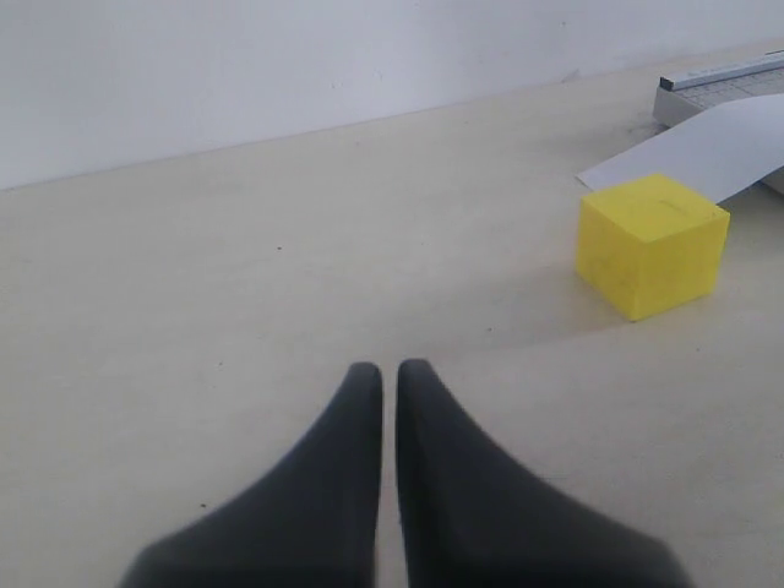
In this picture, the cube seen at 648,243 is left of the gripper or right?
right
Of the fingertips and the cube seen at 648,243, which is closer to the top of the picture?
the cube seen at 648,243
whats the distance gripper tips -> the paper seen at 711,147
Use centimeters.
43.6 cm
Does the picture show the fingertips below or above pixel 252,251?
below
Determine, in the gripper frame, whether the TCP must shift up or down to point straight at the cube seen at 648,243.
down
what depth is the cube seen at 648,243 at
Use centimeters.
34.1 cm
